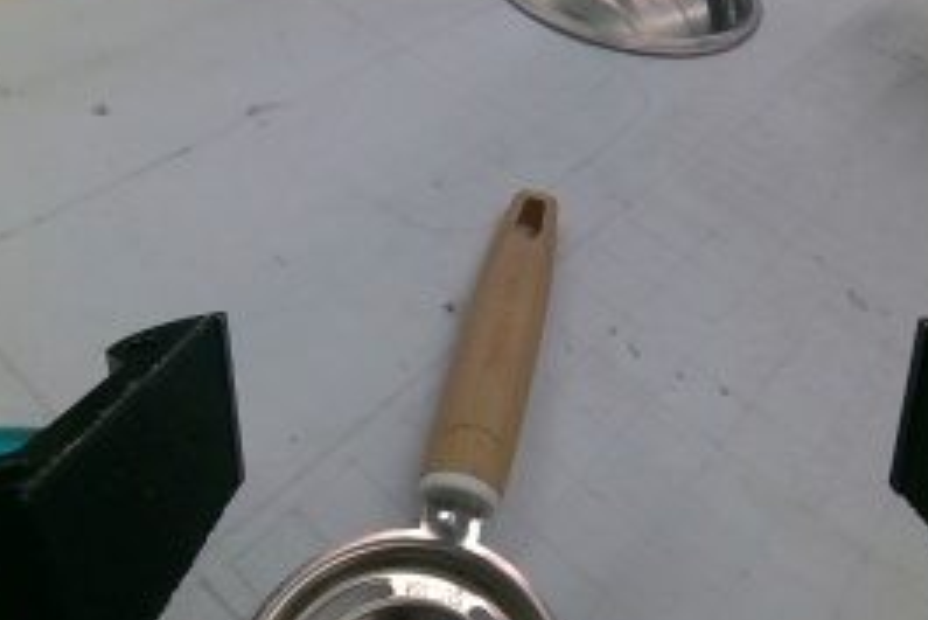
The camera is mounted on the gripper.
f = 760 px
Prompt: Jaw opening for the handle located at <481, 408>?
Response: 2.1 cm

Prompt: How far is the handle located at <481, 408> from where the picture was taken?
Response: 19.5 cm

